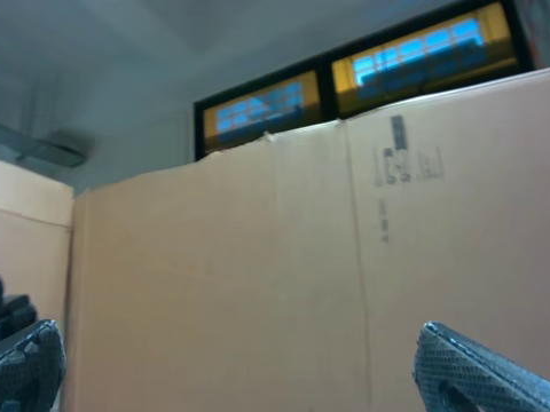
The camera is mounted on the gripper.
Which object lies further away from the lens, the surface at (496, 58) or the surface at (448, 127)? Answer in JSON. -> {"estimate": "surface at (496, 58)"}
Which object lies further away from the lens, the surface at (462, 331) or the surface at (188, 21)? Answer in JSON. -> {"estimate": "surface at (188, 21)"}
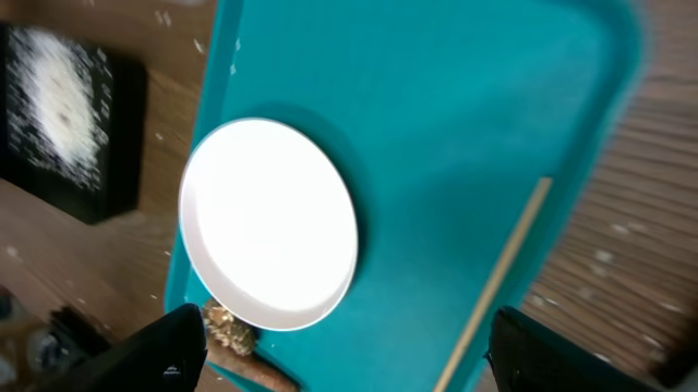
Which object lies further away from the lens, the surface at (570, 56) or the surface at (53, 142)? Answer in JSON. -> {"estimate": "surface at (53, 142)"}
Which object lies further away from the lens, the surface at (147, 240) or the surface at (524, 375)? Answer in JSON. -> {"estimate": "surface at (147, 240)"}
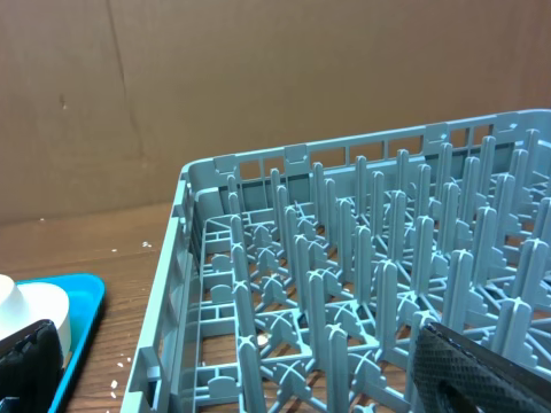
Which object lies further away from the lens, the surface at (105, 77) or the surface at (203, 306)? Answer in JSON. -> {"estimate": "surface at (105, 77)"}
